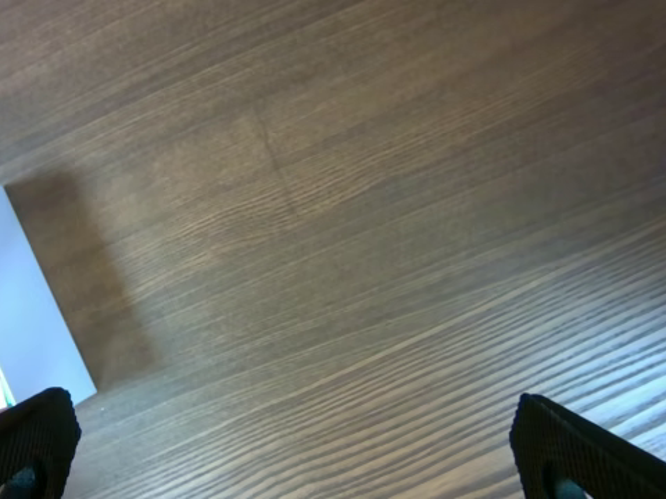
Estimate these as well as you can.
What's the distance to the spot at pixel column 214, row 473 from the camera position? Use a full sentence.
From where the picture was taken, the spot at pixel column 214, row 473 is about 35.2 cm away.

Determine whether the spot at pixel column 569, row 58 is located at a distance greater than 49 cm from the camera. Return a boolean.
False

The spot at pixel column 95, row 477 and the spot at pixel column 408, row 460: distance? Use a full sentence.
The spot at pixel column 95, row 477 and the spot at pixel column 408, row 460 sit about 25.3 cm from each other.

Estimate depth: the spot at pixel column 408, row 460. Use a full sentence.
Relative to the camera, the spot at pixel column 408, row 460 sits at a depth of 35.9 cm.

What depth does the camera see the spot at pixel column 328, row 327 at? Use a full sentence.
Judging by eye, the spot at pixel column 328, row 327 is 35.9 cm from the camera.

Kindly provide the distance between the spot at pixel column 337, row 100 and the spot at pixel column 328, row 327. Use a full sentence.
The direct distance between the spot at pixel column 337, row 100 and the spot at pixel column 328, row 327 works out to 18.3 cm.

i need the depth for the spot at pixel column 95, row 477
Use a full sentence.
From the lens, the spot at pixel column 95, row 477 is about 34.8 cm away.

